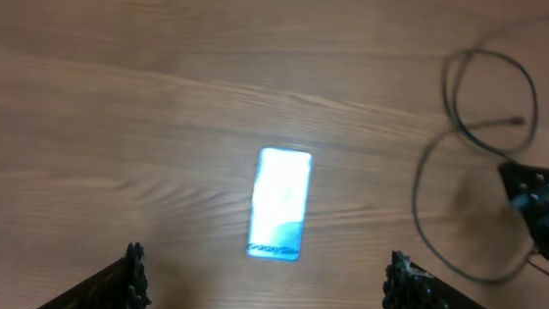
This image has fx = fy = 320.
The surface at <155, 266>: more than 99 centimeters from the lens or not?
no
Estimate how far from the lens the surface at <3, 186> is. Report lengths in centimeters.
Approximately 40.9 centimeters.
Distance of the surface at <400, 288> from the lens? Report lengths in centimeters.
Around 9.1 centimeters.
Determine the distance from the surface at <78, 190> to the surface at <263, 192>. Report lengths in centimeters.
Close to 25.2 centimeters.
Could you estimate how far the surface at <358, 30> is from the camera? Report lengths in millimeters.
552 millimeters.
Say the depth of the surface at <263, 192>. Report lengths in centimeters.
Roughly 46.8 centimeters from the viewpoint.
